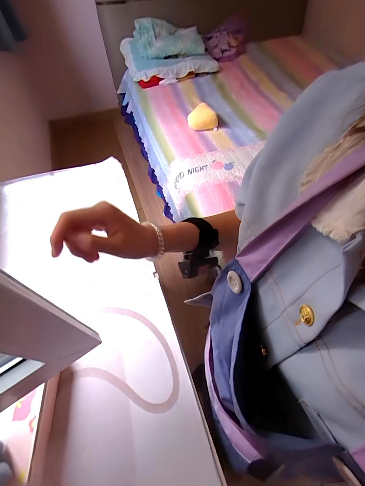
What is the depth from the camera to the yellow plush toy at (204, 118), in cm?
169.2
